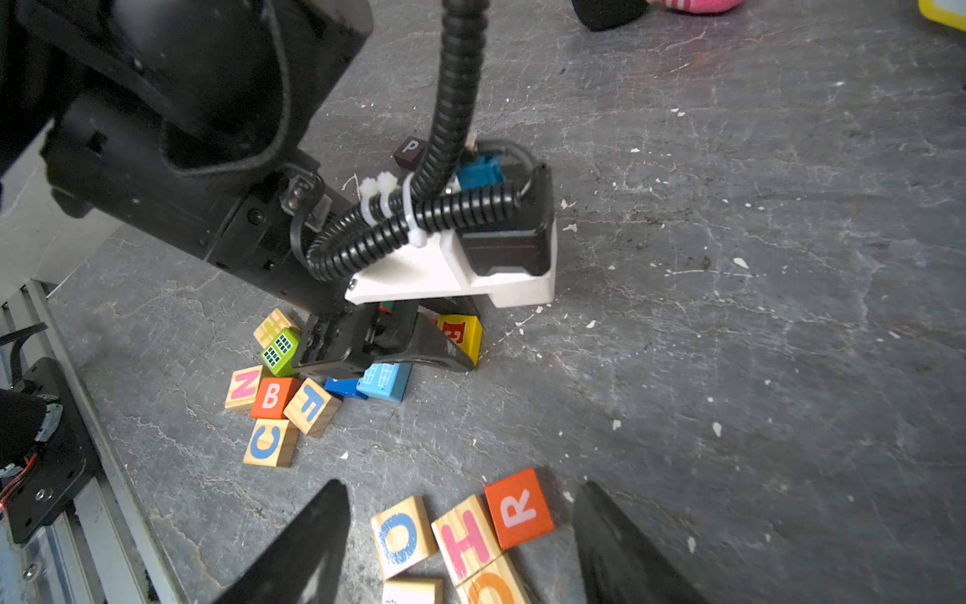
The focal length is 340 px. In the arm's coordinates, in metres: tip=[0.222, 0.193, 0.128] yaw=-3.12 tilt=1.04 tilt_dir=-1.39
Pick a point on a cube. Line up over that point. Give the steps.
Cube: pixel (514, 496)
Going straight down, the gripper lands at: (519, 511)
Gap right in the image: about -0.002 m
Gap up in the image: about 0.007 m
Image right, in the arm's axes = (cos(yaw), sin(yaw)) = (cos(-3.12), sin(-3.12)) = (-1.000, -0.022)
Image up, in the arm's axes = (-sin(yaw), cos(yaw)) = (0.022, -1.000)
Move = gap right * image right + gap up * image up = -0.002 * (-1.000, -0.022) + 0.007 * (0.022, -1.000) = (0.002, -0.007) m
Goal = tip + move = (0.222, 0.193) + (0.002, -0.007) = (0.224, 0.186) m
Distance to move = sqrt(0.002^2 + (-0.007)^2) = 0.007 m
Lined up already (within 0.02 m)? 0.007 < 0.02, so yes
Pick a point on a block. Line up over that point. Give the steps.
Block: pixel (400, 527)
Going straight down, the gripper lands at: (519, 511)
Gap right in the image: about -0.069 m
Gap up in the image: about -0.007 m
Image right, in the arm's axes = (cos(yaw), sin(yaw)) = (cos(-3.12), sin(-3.12)) = (-1.000, -0.022)
Image up, in the arm's axes = (-sin(yaw), cos(yaw)) = (0.022, -1.000)
Move = gap right * image right + gap up * image up = -0.069 * (-1.000, -0.022) + (-0.007) * (0.022, -1.000) = (0.069, 0.009) m
Goal = tip + move = (0.222, 0.193) + (0.069, 0.009) = (0.291, 0.202) m
Distance to move = sqrt(0.069^2 + 0.009^2) = 0.070 m
Lined up already (within 0.02 m)? 0.070 >= 0.02, so no
